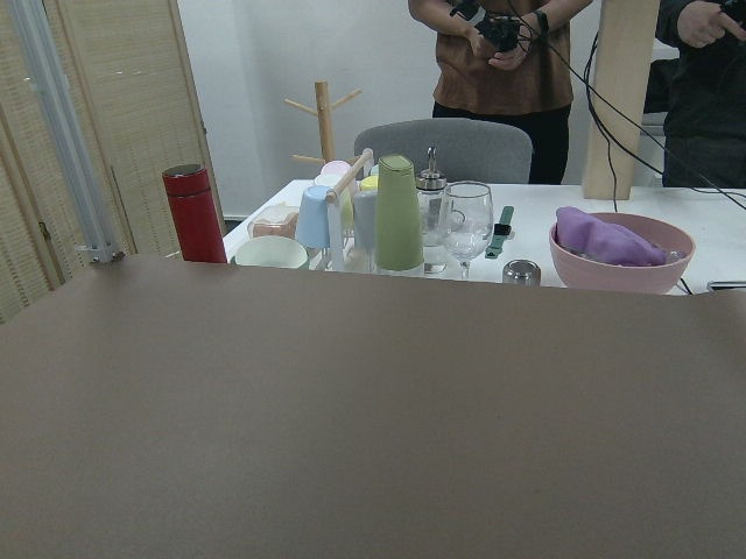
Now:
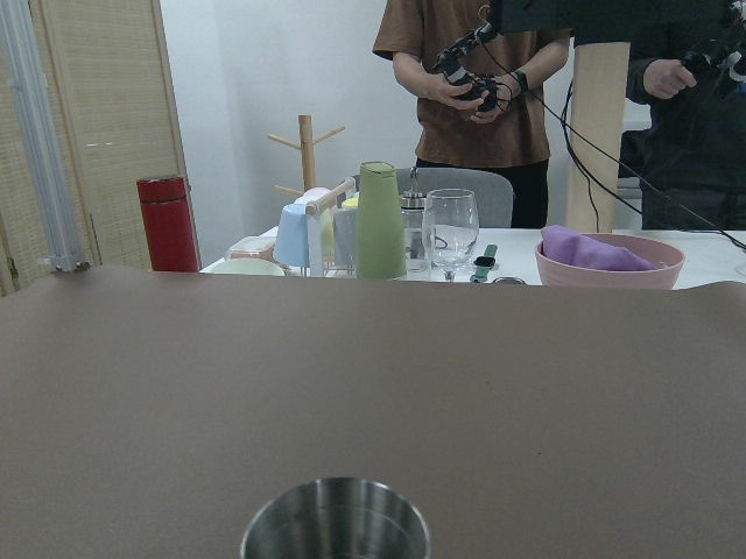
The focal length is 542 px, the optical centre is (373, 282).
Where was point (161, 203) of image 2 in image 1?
[187, 196]
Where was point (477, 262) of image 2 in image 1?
[493, 232]
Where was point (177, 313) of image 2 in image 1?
[212, 317]
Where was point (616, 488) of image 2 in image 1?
[599, 530]
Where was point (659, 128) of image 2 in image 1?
[688, 71]
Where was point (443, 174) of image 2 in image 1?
[461, 125]
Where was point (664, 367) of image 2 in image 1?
[658, 393]
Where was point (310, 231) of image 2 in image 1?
[330, 217]
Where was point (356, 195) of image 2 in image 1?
[374, 169]
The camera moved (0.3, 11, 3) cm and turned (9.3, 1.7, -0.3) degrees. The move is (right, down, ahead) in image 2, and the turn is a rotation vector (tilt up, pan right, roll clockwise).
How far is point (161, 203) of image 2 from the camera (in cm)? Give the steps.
In image 1: (187, 196)
Lens distortion: small
Corrected for the turn = (187, 196) rotated by (-9.3, -1.7, 0.3) degrees = (172, 283)
Parallax in y = 283 - 203 = 80 px
Pixels from centre = 283 - 282 = 1 px
Depth = (focal length * move down - pixels from centre * move ahead) / parallax = (542 * 11 - 1 * 3) / 80 = (5962 - 3) / 80 = 5959 / 80 = 74.5 cm
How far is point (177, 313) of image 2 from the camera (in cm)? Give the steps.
In image 1: (212, 317)
Lens distortion: small
Corrected for the turn = (212, 317) rotated by (-9.3, -1.7, 0.3) degrees = (190, 407)
Parallax in y = 407 - 313 = 94 px
Pixels from centre = 407 - 282 = 125 px
Depth = (focal length * move down - pixels from centre * move ahead) / parallax = (542 * 11 - 125 * 3) / 94 = (5962 - 375) / 94 = 5587 / 94 = 59.4 cm
